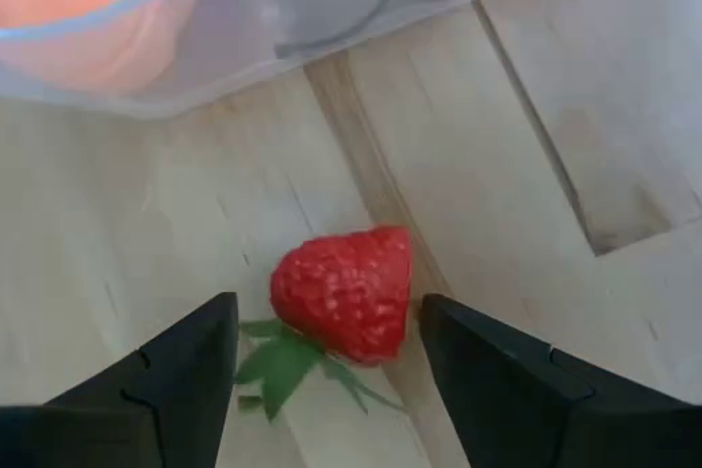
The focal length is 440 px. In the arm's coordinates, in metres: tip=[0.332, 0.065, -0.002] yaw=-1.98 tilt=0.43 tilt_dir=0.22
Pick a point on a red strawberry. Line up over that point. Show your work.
Red strawberry: pixel (342, 292)
Where the gripper would land: (344, 312)
Error right in the picture ≈ 0.002 m
Error up in the picture ≈ 0.006 m
Picture right, in the arm's axes = (cos(yaw), sin(yaw)) = (cos(-1.98), sin(-1.98)) = (-0.398, -0.917)
Picture up, in the arm's axes = (-sin(yaw), cos(yaw)) = (0.917, -0.398)
Move = error right × picture right + error up × picture up = 0.002 × (-0.398, -0.917) + 0.006 × (0.917, -0.398) = (0.005, -0.004) m
New position = tip + move = (0.332, 0.065) + (0.005, -0.004) = (0.337, 0.061) m
Length of the move = √(0.005² + (-0.004)²) = 0.006 m
Lined up to begin with (within 0.02 m)? 0.006 < 0.02, so yes
